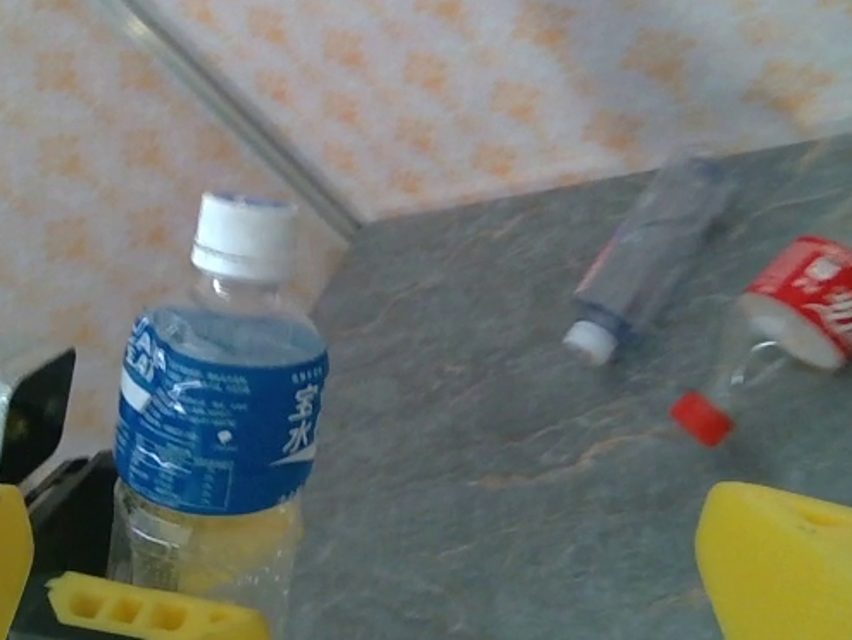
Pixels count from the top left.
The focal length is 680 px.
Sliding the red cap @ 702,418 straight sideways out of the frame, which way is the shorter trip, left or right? right
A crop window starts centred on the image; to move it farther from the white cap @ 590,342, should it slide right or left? left
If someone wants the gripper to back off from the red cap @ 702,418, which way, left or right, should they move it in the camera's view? left
